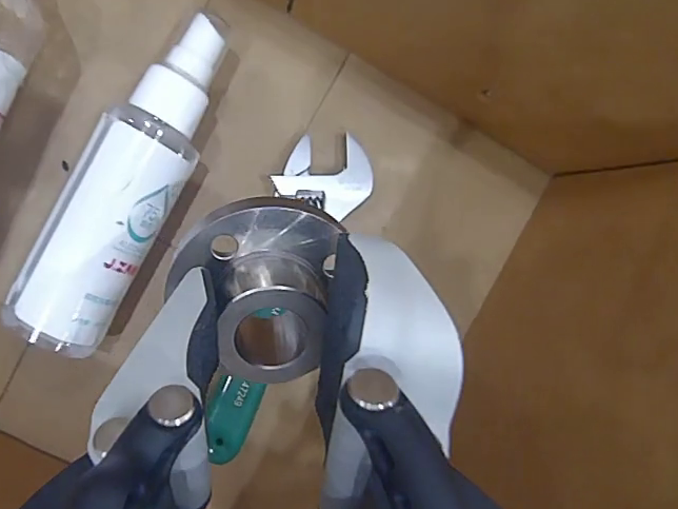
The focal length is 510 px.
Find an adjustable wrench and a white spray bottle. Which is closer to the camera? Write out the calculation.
Adjustable wrench: at (346, 188), depth ≈ 21.4 cm
White spray bottle: at (118, 209), depth ≈ 18.2 cm
Depths: 18.2 < 21.4
Answer: white spray bottle
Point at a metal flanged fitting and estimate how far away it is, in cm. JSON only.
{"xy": [267, 315], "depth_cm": 12.5}
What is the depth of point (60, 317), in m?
0.18
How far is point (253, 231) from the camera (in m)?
0.13
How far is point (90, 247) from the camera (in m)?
0.18
